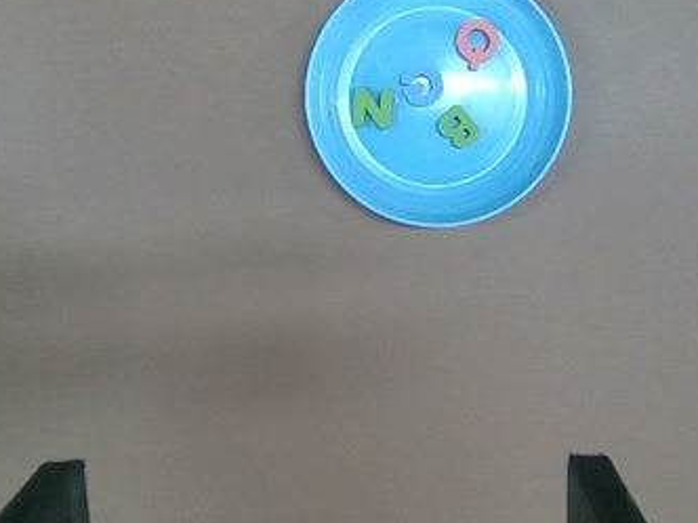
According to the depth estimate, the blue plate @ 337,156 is 24 in from the camera.
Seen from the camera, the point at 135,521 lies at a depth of 27 in.
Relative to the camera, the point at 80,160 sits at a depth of 25 in.
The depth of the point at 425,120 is 24 in.
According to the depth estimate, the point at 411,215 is 24 in from the camera.
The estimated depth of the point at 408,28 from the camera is 24 in.
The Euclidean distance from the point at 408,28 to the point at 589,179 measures 7 in.
